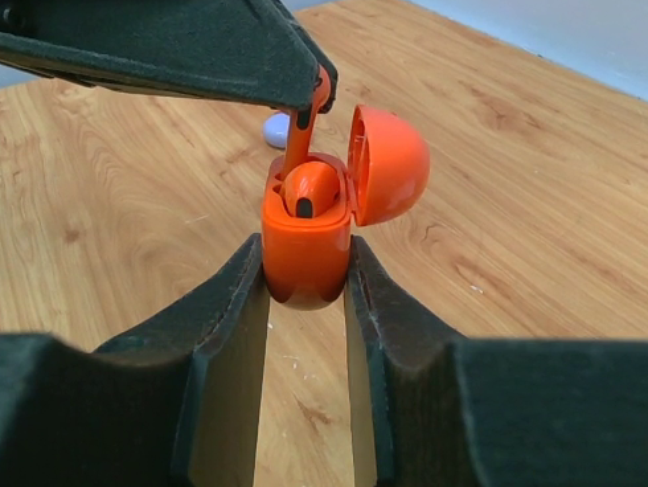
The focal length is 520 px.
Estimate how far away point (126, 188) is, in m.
0.481
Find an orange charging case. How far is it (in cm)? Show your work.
Location: (382, 180)
Edges: (265, 278), (397, 117)
Apparent span = sqrt((397 - 265)^2 + (278 - 117)^2) = 208 px
Real span: about 4.7 cm
Distance = focal length * real span / apparent span = 520 * 4.7 / 208 = 11.8 cm
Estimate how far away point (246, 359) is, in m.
0.100
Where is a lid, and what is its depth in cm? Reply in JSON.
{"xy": [389, 154], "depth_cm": 10.9}
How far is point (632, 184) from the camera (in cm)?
46.4
